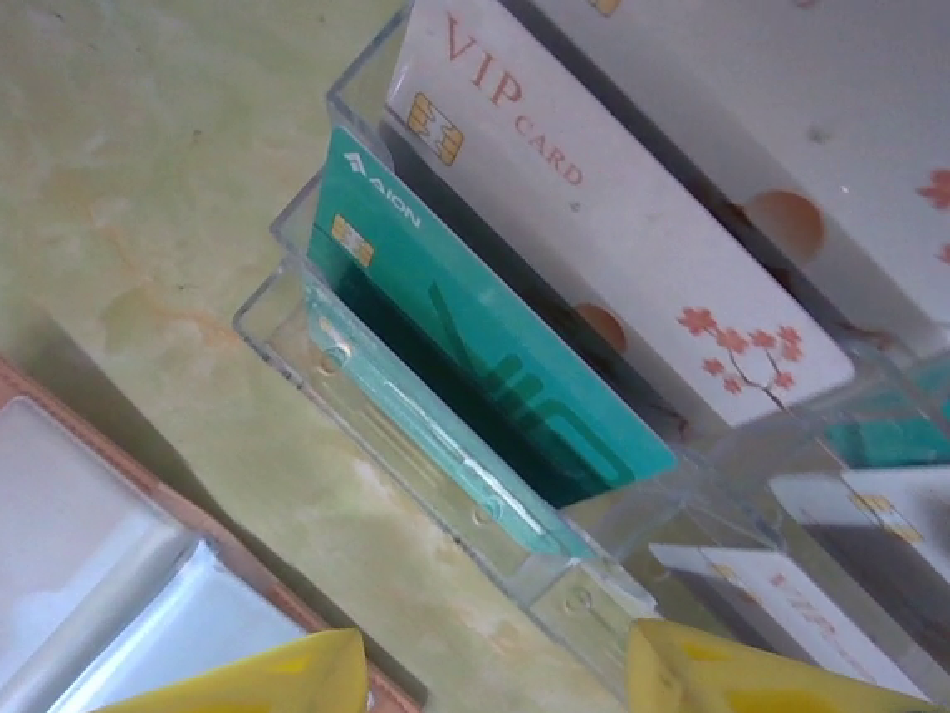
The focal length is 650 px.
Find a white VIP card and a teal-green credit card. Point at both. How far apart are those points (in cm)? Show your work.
White VIP card: pixel (484, 103), depth: about 10.2 cm
Teal-green credit card: pixel (399, 266), depth: about 13.0 cm
Difference across the image: about 2.6 cm
Depth difference = 13.0 - 10.2 = 2.8 cm
Straight-line distance = sqrt(difference across the image^2 + depth difference^2) = sqrt(2.6^2 + 2.8^2) = 3.8 cm
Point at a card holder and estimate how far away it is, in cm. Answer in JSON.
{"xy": [77, 555], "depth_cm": 18.3}
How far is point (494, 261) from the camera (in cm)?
12.7
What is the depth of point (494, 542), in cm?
18.7
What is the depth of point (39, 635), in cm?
18.3
